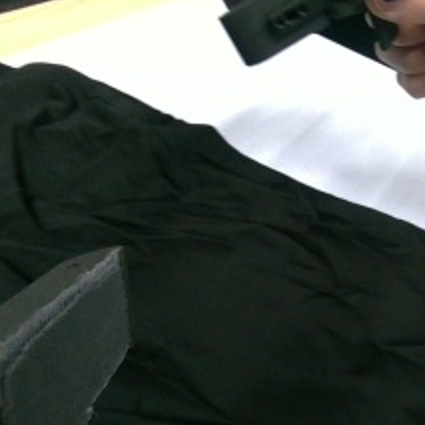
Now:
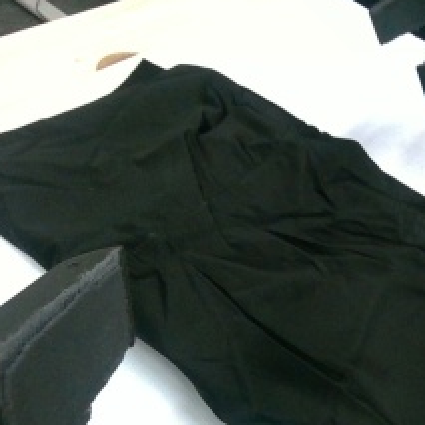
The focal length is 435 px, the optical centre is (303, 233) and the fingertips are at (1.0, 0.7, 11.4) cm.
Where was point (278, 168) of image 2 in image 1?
[121, 156]
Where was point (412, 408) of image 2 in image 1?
[232, 385]
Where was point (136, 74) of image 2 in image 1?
out of view
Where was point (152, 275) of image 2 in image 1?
out of view
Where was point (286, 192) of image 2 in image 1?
[127, 178]
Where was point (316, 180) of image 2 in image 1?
[160, 165]
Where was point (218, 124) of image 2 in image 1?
[64, 118]
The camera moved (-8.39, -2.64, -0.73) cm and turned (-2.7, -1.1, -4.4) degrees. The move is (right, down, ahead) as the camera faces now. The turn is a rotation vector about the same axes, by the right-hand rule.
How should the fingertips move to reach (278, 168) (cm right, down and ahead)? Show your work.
In image 1: (121, 156)
Lens distortion: small
With the camera's turn undone = (121, 156) rotated by (2.7, 1.1, 4.4) degrees = (136, 122)
Disparity in x = 136 − 278 = -142 px
Pixels from centre = 136 − 303 = -167 px
Depth = (focal length × move right − pixels from centre × move ahead) / disparity = (435 × (-8.39) − (-167) × (-0.73)) / (-142) = (-3649.65 − 121.91) / (-142) = -3771.56 / (-142) = 26.6 cm
Right of the camera = (x − centre x) × depth / focal length = (278 − 303) × 26.6 / 435 = -1.5 cm
Down from the camera = (y − centre y) × depth / focal length = (168 − 233) × 26.6 / 435 = -4.0 cm
From the fingertips = (right, down, depth) − fingertips = (-1.5, -4.0, 26.6) − (1.0, 0.7, 11.4) = (-2.5, -4.7, 15.2) cm
Would closing now pinch that exact spot? no
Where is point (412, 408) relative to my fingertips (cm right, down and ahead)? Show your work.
In image 1: (232, 385)
Lens distortion: small
With the camera's turn undone = (232, 385) rotated by (2.7, 1.1, 4.4) degrees = (231, 357)
Disparity in x = 231 − 412 = -181 px
Pixels from centre = 231 − 303 = -72 px
Depth = (focal length × move right − pixels from centre × move ahead) / disparity = (435 × (-8.39) − (-72) × (-0.73)) / (-181) = (-3649.65 − 52.56) / (-181) = -3702.21 / (-181) = 20.5 cm
Right of the camera = (x − centre x) × depth / focal length = (412 − 303) × 20.5 / 435 = 5.1 cm
Down from the camera = (y − centre y) × depth / focal length = (408 − 233) × 20.5 / 435 = 8.2 cm
From the fingertips = (right, down, depth) − fingertips = (5.1, 8.2, 20.5) − (1.0, 0.7, 11.4) = (4.1, 7.5, 9.1) cm
Would closing now pinch that exact spot? no
